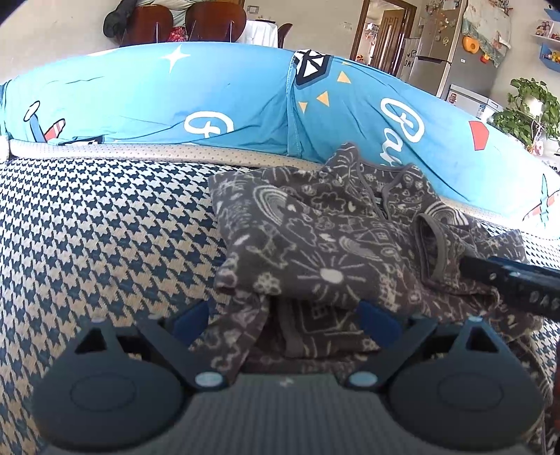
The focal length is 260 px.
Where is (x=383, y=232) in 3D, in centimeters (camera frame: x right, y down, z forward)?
(9.4, -0.8, 23.9)

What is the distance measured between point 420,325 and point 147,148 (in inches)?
15.64

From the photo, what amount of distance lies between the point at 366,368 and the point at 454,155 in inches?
17.73

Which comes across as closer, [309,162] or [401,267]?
[401,267]

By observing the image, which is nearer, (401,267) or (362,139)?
(401,267)

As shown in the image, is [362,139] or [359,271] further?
[362,139]

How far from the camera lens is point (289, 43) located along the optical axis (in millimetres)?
3058

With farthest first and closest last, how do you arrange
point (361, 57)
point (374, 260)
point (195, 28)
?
point (361, 57) > point (195, 28) > point (374, 260)

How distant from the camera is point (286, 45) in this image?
3.07 meters

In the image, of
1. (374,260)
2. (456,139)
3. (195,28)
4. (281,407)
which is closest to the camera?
(281,407)

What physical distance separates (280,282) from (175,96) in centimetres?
33.7

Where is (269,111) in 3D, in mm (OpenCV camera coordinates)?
(-23, -185, 339)

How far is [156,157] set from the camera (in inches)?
13.08

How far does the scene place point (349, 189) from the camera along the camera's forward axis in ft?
0.99

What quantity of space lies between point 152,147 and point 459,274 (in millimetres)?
428

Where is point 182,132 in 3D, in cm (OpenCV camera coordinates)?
(-15.6, -16.5, 34.8)

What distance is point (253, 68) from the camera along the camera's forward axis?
31.4cm

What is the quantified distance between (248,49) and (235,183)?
247 mm

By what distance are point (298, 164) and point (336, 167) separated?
72 millimetres

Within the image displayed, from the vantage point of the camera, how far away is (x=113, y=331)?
0.248 feet

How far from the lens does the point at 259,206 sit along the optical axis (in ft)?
0.67

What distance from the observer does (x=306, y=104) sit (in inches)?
13.27

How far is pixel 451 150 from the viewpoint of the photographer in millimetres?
367
